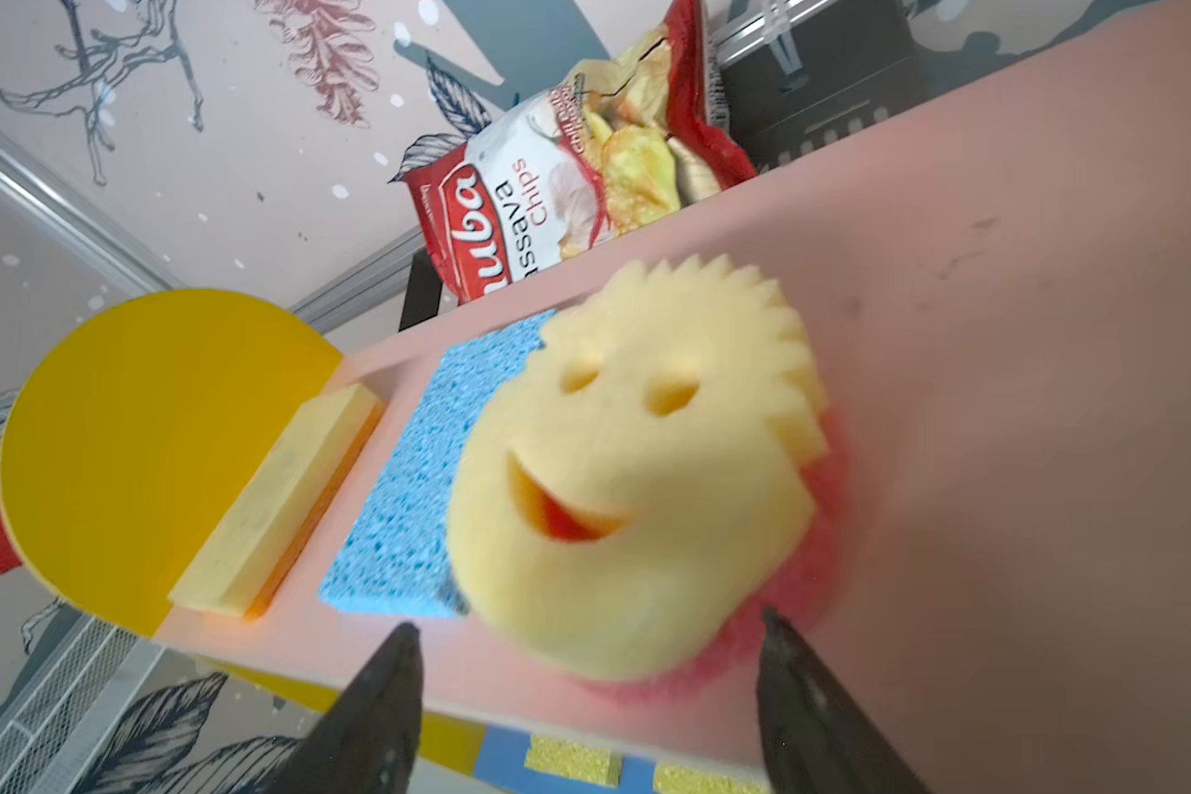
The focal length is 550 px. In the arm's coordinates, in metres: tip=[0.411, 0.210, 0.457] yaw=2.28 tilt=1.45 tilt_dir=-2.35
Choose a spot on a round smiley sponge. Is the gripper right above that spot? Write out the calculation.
Round smiley sponge: at (634, 507)
Where the gripper would land: (699, 739)
Offset right in the picture ≈ 0.009 m (measured parallel to the ground, though from here the point appears left of the landing spot)
Offset up in the picture ≈ 0.025 m
Picture right, in the arm's axes = (cos(yaw), sin(yaw)) = (cos(2.28), sin(2.28)) = (-0.651, 0.759)
Picture up, in the arm's axes = (-sin(yaw), cos(yaw)) = (-0.759, -0.651)
Move = offset right × picture right + offset up × picture up = 0.009 × (-0.651, 0.759) + 0.025 × (-0.759, -0.651) = (-0.025, -0.009) m
Target = tip + move = (0.411, 0.210) + (-0.025, -0.009) = (0.386, 0.201) m
Length of the move = √((-0.025)² + (-0.009)²) = 0.027 m
Lined up (within 0.02 m)? 0.027 ≥ 0.02, so no
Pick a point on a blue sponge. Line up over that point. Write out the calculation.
Blue sponge: at (390, 575)
Where the gripper would land: (699, 739)
Offset right in the picture ≈ -0.101 m
Offset up in the picture ≈ 0.062 m
Picture right, in the arm's axes = (cos(yaw), sin(yaw)) = (cos(2.28), sin(2.28)) = (-0.651, 0.759)
Picture up, in the arm's axes = (-sin(yaw), cos(yaw)) = (-0.759, -0.651)
Move = offset right × picture right + offset up × picture up = -0.101 × (-0.651, 0.759) + 0.062 × (-0.759, -0.651) = (0.019, -0.117) m
Target = tip + move = (0.411, 0.210) + (0.019, -0.117) = (0.430, 0.093) m
Length of the move = √(0.019² + (-0.117)²) = 0.119 m
Already lined up (within 0.02 m)? 0.119 ≥ 0.02, so no
